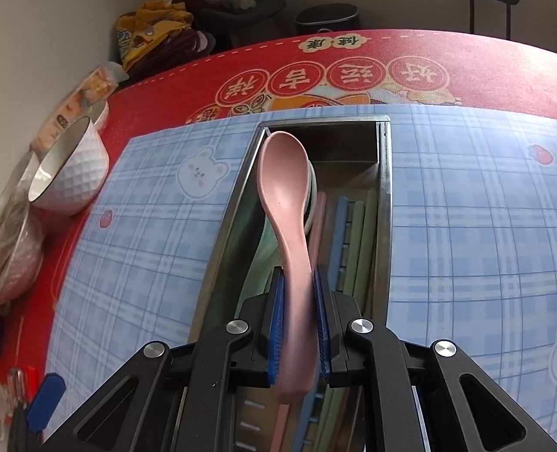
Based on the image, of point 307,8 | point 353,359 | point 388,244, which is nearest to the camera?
point 353,359

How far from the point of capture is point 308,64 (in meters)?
0.294

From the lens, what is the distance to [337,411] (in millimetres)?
120

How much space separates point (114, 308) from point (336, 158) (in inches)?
9.18

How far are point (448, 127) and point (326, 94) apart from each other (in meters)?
0.129

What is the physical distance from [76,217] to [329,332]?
1.239 feet

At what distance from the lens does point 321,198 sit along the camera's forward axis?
0.609 feet

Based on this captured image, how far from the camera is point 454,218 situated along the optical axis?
153 millimetres

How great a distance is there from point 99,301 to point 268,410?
0.626 ft

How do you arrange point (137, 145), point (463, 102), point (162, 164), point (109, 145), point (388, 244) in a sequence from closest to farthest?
point (388, 244), point (463, 102), point (162, 164), point (137, 145), point (109, 145)

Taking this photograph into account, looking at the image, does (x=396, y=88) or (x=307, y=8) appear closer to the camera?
(x=396, y=88)

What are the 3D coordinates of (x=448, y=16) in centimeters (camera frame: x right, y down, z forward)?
(64.6, -81.0, 63.6)

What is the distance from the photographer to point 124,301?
205 millimetres

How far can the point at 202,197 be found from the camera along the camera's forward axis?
0.231m

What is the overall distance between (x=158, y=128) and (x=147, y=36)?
48.4 cm

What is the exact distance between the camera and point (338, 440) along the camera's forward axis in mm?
111

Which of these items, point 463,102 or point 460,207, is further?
point 463,102

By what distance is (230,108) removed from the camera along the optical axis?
0.955 feet

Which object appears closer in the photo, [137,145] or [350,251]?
[350,251]

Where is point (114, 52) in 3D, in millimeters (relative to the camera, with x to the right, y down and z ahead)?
(-553, -551, 617)

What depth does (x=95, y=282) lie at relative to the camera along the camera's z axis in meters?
0.228

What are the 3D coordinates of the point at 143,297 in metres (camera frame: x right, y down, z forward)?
(-0.114, 0.061, 0.200)

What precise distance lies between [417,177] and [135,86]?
0.590 meters
